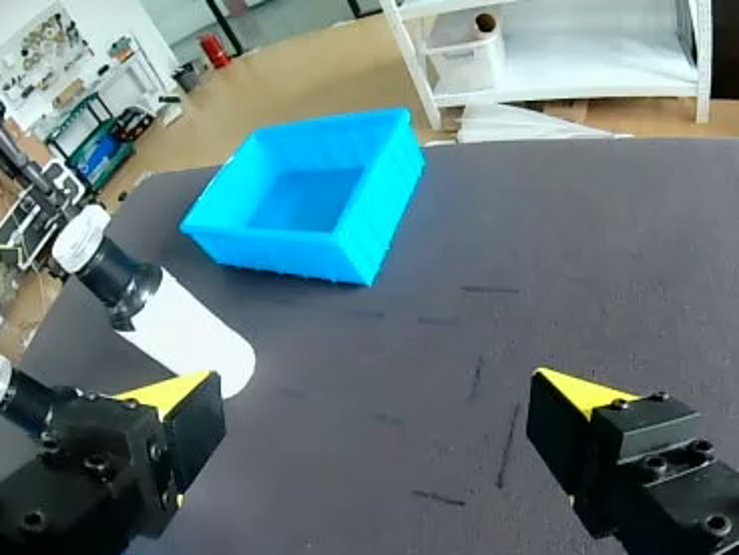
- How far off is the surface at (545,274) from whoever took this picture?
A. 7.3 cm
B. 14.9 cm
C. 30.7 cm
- C. 30.7 cm
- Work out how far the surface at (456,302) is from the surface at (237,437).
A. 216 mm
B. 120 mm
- A. 216 mm
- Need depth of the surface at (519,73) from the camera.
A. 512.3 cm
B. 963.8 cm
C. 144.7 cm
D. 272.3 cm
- C. 144.7 cm
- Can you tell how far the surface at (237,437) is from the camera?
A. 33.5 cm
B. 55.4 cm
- A. 33.5 cm
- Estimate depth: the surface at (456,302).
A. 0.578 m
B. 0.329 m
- B. 0.329 m
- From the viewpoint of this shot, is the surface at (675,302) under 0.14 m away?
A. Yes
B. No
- B. No
